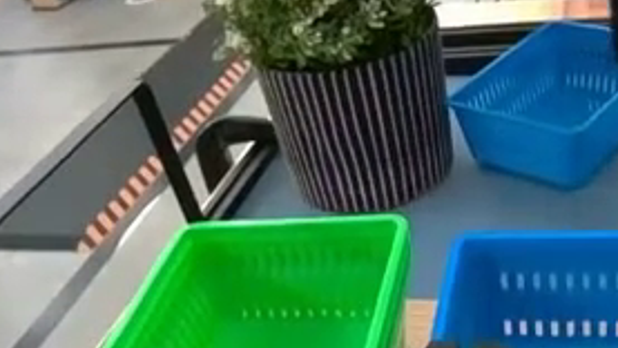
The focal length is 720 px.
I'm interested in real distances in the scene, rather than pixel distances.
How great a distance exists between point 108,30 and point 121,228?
168.3 centimetres

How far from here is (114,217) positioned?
86.32 inches

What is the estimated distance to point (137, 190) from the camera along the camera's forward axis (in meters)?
2.31

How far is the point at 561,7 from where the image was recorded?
29.42 inches

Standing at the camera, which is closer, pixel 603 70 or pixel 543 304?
pixel 543 304

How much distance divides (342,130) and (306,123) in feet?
0.08

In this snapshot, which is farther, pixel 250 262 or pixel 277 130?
pixel 277 130

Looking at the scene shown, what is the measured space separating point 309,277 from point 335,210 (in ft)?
0.63

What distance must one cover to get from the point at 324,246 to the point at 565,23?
1.204 feet

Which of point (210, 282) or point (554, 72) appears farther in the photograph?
point (554, 72)

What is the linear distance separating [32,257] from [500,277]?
203.9cm

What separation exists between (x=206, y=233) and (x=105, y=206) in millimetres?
2010

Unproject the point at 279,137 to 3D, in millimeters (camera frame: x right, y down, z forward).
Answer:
(-19, -25, 532)

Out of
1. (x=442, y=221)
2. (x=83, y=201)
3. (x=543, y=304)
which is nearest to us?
(x=543, y=304)

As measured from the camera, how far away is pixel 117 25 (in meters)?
3.61

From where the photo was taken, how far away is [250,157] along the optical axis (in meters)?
0.60

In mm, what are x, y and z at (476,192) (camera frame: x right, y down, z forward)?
(121, 14, 512)

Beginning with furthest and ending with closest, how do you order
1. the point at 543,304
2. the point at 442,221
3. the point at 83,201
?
the point at 83,201, the point at 442,221, the point at 543,304

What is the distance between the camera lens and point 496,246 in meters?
0.30

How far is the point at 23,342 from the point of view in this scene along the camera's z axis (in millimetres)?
1819

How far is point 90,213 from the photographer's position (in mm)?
2262

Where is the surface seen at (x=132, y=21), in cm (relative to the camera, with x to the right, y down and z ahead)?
(-81.0, -70.5, 359.1)

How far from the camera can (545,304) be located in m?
0.31
